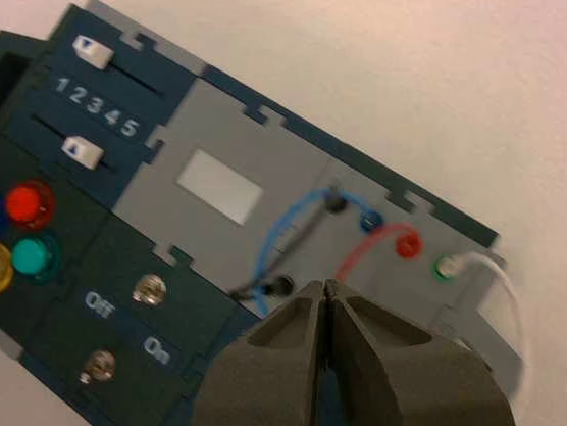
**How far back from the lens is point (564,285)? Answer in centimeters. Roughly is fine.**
approx. 29 centimeters

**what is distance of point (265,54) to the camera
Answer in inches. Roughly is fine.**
approx. 14 inches

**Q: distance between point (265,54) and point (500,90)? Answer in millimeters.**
approx. 186 millimeters

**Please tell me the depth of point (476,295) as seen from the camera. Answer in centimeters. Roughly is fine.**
approx. 22 centimeters

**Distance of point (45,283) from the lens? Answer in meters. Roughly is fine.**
approx. 0.27 meters

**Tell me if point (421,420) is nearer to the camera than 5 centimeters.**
no

